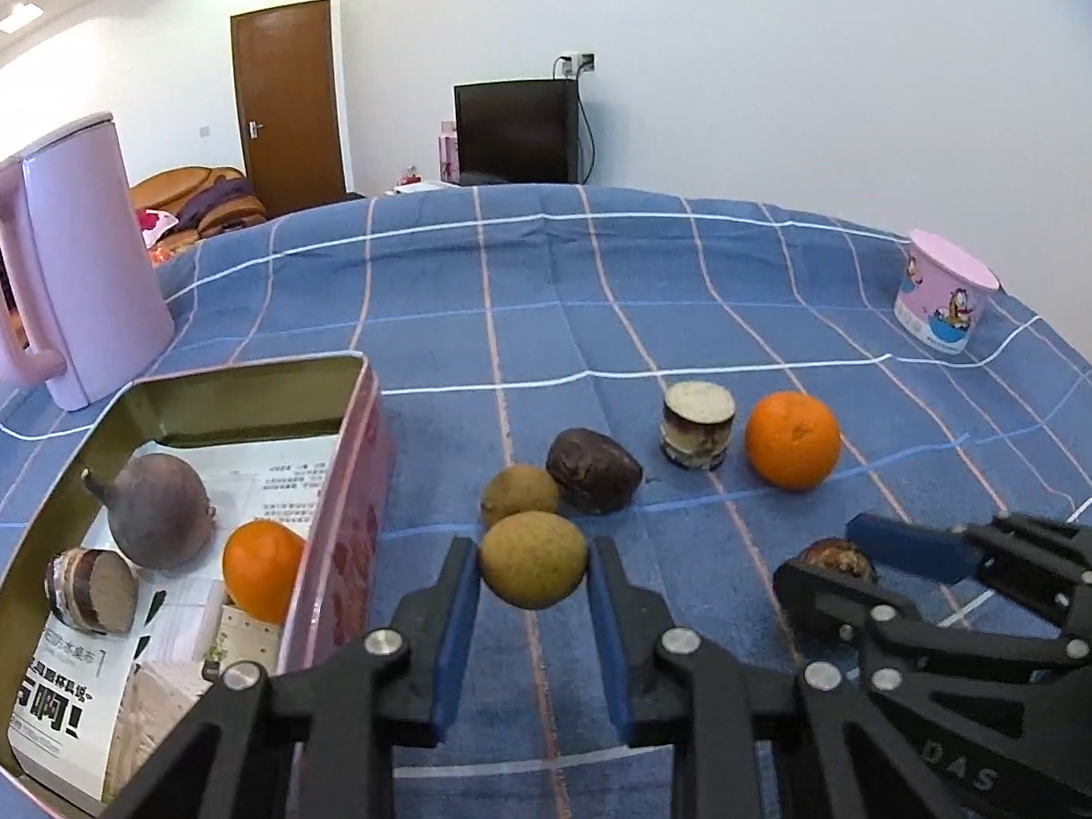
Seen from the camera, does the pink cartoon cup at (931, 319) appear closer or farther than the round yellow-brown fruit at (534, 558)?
farther

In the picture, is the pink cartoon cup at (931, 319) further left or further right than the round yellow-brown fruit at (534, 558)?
right

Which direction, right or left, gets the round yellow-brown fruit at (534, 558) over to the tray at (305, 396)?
left

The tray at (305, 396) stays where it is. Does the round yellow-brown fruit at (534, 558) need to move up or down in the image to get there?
up

